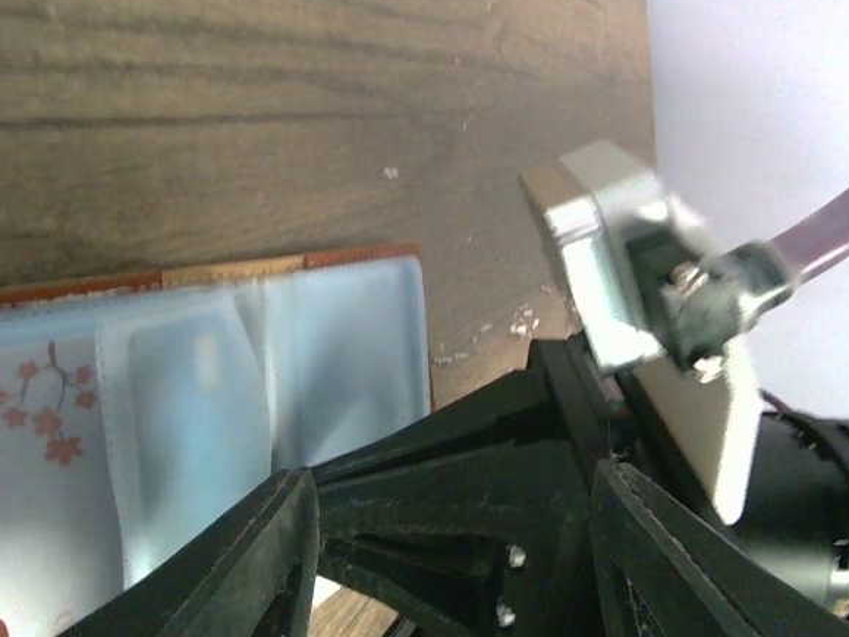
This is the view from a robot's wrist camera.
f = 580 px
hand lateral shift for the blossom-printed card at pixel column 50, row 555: Left by 7.2 cm
